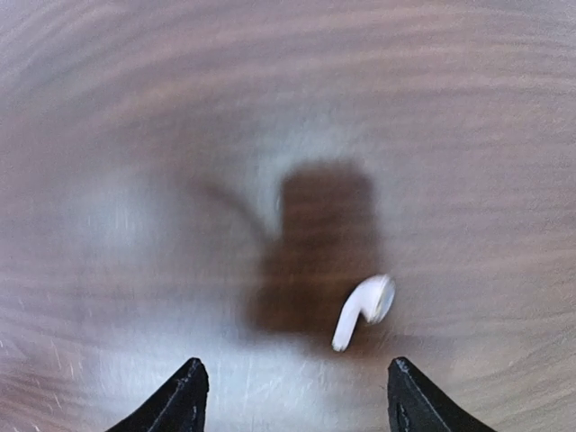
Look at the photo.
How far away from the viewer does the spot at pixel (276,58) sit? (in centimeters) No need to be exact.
12 cm.

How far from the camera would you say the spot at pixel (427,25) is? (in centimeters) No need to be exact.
11 cm.

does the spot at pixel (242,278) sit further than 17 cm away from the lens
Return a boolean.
False

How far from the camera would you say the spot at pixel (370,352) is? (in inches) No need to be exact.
5 in.

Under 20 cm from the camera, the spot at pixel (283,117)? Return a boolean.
True

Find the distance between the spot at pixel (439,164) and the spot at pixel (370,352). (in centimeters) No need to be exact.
8 cm.

